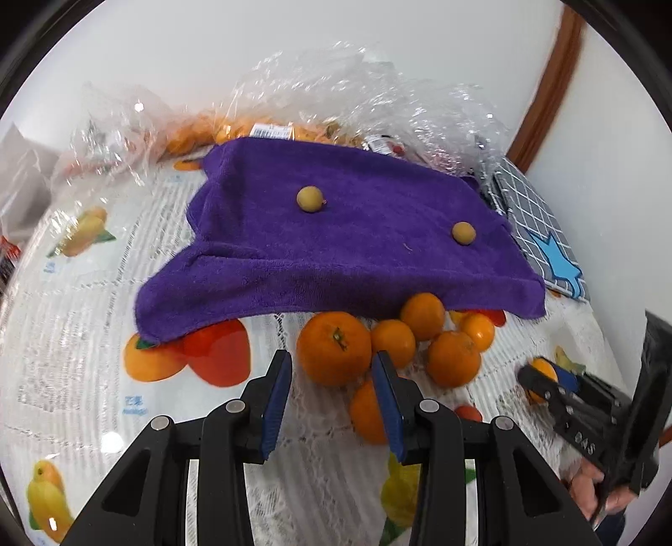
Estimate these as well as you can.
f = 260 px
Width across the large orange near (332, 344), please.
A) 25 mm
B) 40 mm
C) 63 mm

B)

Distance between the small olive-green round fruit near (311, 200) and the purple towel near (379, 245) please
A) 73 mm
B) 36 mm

A)

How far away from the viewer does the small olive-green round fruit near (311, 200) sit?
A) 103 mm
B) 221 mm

B)

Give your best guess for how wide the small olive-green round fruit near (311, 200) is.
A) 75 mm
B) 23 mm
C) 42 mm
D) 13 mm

B)

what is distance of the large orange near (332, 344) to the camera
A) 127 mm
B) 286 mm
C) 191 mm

A)

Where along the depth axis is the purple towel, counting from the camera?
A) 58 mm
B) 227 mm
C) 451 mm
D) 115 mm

B)

